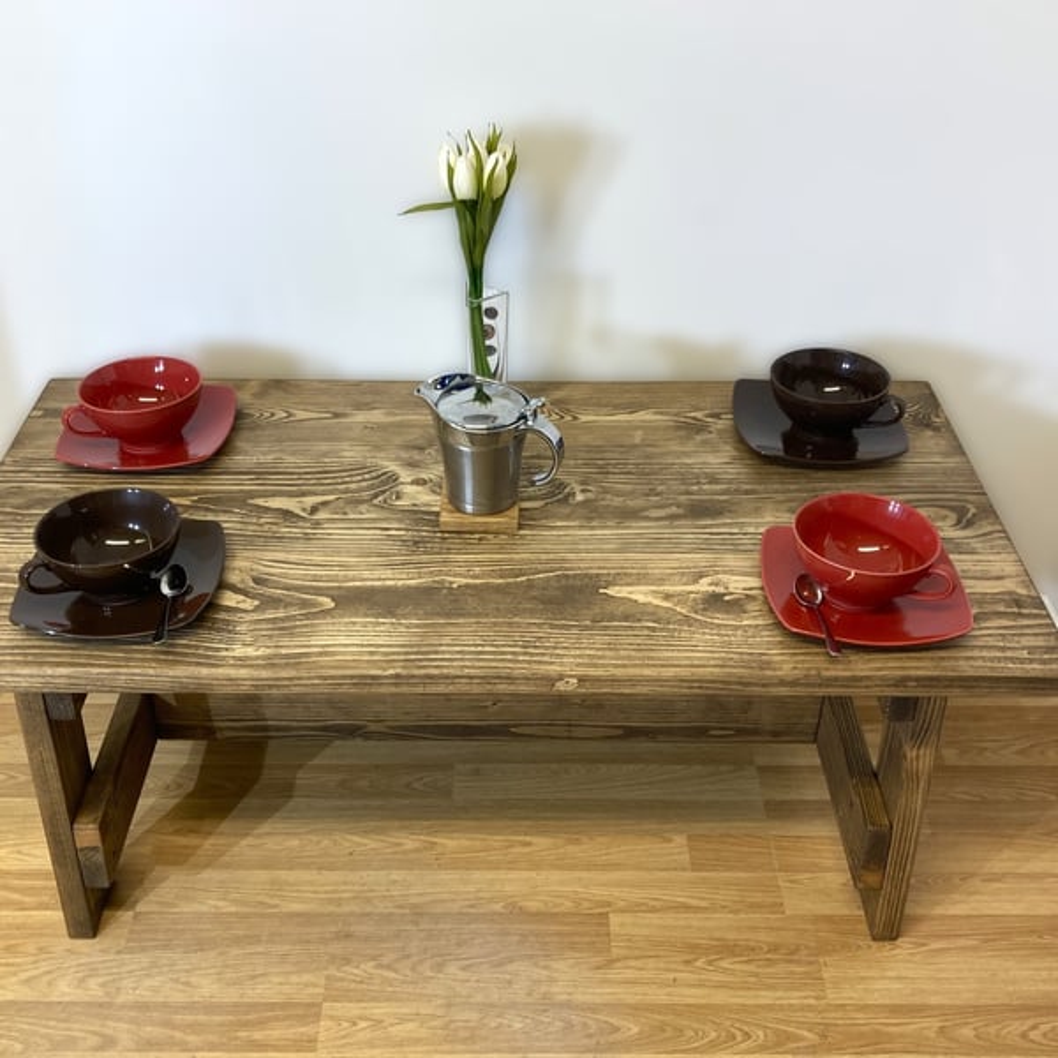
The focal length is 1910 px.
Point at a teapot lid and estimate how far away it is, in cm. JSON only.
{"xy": [480, 402], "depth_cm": 154.7}
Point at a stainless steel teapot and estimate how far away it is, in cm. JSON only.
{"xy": [487, 439], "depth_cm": 152.5}
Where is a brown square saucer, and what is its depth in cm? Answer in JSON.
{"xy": [129, 609], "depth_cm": 147.3}
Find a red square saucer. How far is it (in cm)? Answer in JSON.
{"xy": [861, 623], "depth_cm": 146.4}
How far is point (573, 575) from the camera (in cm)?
152.6
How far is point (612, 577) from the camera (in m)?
1.53
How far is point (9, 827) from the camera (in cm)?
176.8
